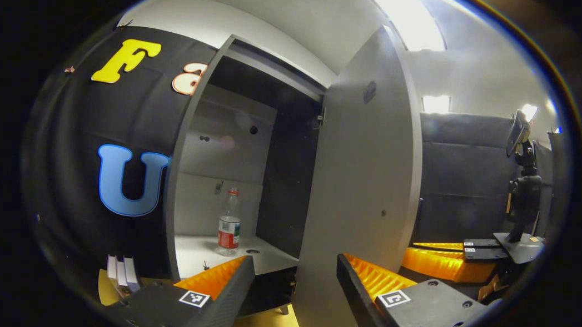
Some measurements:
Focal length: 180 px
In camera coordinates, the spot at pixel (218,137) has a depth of 60 cm.
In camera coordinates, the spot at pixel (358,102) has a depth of 35 cm.
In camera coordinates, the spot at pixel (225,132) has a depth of 62 cm.
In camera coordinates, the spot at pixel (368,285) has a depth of 8 cm.
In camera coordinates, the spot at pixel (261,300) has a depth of 42 cm.
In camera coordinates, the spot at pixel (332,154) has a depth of 42 cm.
